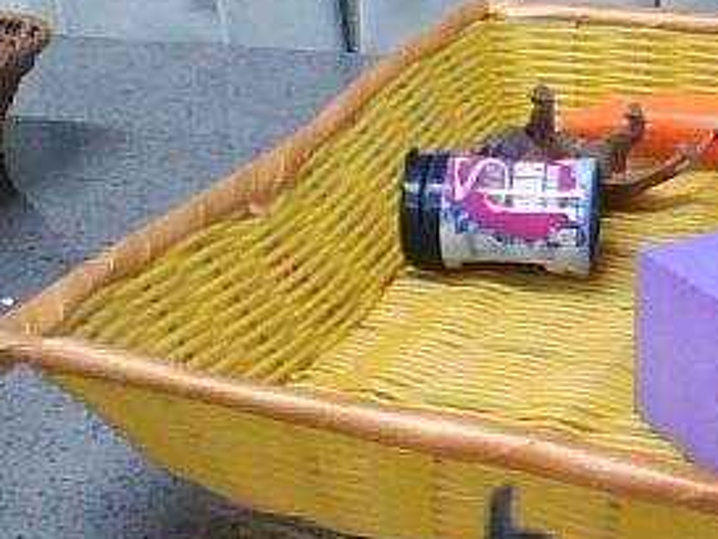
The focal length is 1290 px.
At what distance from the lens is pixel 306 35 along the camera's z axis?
0.833 m

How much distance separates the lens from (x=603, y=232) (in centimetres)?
56.2

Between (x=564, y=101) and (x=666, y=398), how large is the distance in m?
0.267

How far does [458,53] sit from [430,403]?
0.233m

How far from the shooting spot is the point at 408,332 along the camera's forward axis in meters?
0.496

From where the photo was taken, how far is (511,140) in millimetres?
544

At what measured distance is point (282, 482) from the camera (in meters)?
0.366

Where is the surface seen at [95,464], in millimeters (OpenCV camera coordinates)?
(-89, 66, 446)

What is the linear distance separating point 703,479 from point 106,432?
23.7cm

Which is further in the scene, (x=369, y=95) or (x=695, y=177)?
(x=695, y=177)

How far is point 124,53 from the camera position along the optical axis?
0.846 m

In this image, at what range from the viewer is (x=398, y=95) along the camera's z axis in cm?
57.9

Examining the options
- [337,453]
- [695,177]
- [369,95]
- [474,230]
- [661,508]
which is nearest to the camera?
[661,508]

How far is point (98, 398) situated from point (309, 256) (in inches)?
5.81

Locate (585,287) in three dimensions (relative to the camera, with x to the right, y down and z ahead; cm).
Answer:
(9.1, 0.7, 51.8)

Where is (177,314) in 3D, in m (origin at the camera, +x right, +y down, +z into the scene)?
(-0.059, 0.015, 0.428)

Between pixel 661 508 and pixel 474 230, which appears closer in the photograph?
pixel 661 508

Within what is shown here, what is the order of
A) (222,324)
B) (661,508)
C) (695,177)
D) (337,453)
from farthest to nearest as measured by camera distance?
(695,177), (222,324), (337,453), (661,508)

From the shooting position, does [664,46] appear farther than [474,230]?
Yes

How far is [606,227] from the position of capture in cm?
56.7

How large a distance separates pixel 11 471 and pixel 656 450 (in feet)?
0.704

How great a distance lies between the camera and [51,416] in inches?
18.68

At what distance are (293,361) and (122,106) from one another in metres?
0.340
